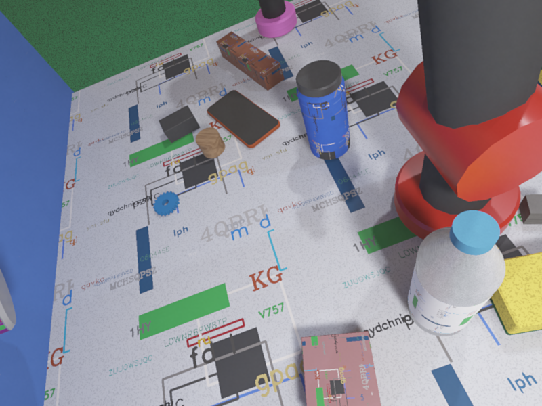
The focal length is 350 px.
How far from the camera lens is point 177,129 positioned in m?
0.67

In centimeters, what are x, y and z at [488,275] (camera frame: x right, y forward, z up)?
(16.7, 27.1, -5.6)

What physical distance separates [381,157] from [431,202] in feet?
0.42

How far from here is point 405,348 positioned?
0.40 metres

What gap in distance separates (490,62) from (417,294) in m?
0.21

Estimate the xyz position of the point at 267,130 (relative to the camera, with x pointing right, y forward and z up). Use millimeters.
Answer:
(-5, 623, 129)

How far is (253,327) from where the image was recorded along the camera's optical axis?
454 millimetres

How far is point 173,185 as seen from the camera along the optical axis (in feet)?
2.04

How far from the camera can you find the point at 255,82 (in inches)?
28.14

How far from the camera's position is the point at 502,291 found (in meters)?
0.37

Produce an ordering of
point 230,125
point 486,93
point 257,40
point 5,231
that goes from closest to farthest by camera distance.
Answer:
1. point 486,93
2. point 5,231
3. point 230,125
4. point 257,40

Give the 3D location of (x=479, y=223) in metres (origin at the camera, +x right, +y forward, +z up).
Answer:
(0.149, 0.252, -0.015)

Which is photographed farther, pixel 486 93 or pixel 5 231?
pixel 5 231

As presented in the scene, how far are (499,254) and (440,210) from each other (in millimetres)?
160

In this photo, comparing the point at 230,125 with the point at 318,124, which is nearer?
the point at 318,124

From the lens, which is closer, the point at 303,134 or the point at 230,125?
the point at 303,134

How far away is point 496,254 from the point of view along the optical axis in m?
0.28

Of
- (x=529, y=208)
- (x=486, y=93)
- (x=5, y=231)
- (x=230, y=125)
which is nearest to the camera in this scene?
(x=486, y=93)

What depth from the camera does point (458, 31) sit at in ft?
0.76

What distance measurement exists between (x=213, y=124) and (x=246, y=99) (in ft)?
0.26

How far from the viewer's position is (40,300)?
0.53m

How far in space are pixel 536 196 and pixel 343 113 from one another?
0.26m

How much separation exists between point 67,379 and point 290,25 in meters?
0.76
